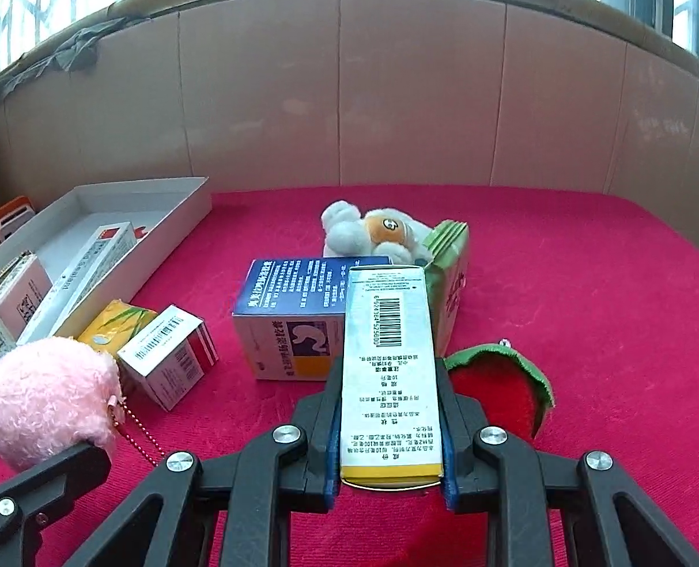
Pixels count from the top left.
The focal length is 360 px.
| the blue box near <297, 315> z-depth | 16.3 centimeters |
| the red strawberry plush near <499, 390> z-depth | 13.0 centimeters |
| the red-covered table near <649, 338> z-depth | 18.9 centimeters |
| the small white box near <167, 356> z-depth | 16.6 centimeters |
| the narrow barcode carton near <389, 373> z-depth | 9.2 centimeters |
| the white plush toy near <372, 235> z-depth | 20.7 centimeters |
